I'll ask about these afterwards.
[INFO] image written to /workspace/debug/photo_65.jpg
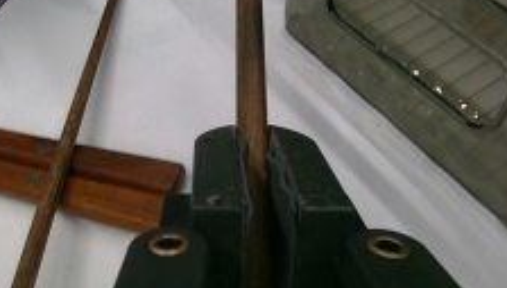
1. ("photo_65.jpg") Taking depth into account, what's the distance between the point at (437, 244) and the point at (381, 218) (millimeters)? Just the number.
21
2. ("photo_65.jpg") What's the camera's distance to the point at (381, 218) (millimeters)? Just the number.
194
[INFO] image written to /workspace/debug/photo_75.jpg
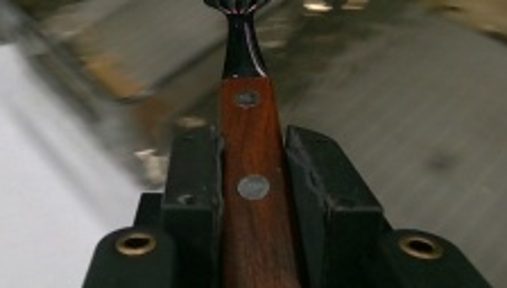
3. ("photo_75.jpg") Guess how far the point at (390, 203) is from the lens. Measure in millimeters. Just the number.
268
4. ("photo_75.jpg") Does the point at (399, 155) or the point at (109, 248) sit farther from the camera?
point at (399, 155)
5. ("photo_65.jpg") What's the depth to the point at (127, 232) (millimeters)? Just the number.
191
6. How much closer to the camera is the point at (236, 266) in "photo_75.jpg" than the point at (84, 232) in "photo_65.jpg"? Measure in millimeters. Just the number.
113
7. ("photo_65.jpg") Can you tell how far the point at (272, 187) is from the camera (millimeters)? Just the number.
81
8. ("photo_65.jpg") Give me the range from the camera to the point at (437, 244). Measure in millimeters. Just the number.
188
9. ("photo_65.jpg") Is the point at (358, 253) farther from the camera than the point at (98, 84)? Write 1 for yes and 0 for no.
0
